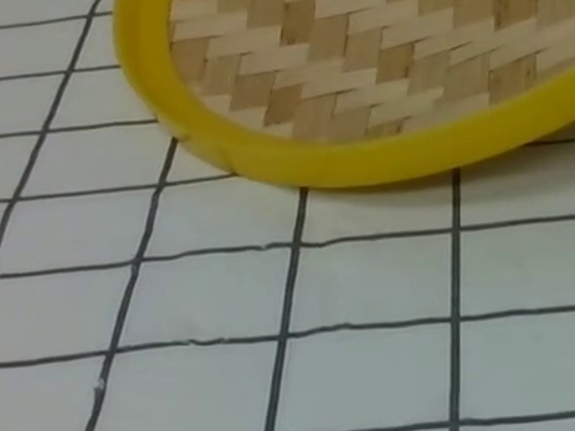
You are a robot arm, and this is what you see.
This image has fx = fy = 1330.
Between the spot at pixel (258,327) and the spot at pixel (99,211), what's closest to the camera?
The spot at pixel (258,327).
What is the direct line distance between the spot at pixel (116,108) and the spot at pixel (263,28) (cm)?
Around 5.8 centimeters.
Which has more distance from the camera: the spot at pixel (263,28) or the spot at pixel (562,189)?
The spot at pixel (263,28).
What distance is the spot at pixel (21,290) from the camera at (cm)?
Around 40.4 centimeters.
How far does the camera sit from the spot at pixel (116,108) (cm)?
Around 47.8 centimeters.
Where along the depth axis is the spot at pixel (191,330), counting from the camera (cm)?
Around 37.2 centimeters.
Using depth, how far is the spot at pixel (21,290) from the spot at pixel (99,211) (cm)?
Around 4.0 centimeters.
